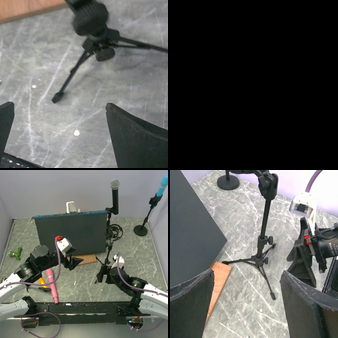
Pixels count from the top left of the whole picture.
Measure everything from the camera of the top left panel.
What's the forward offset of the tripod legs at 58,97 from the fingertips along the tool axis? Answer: About 62mm, forward only.
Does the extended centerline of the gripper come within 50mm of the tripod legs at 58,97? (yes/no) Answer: no
